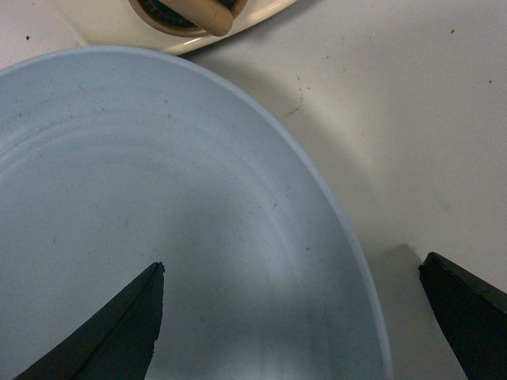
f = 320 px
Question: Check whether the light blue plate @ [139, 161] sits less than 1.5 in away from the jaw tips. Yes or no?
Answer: No.

